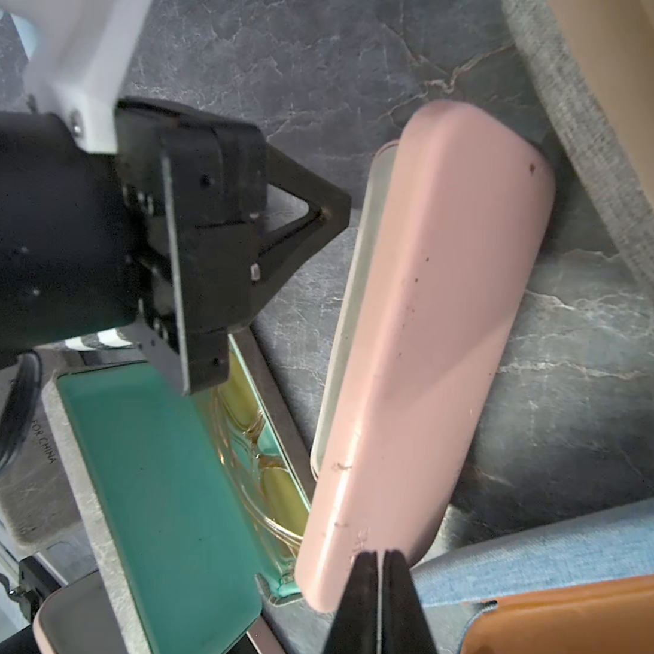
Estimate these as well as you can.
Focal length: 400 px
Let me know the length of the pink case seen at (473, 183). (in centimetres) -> 14.2 cm
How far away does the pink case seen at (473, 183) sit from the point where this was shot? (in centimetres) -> 12.1 cm
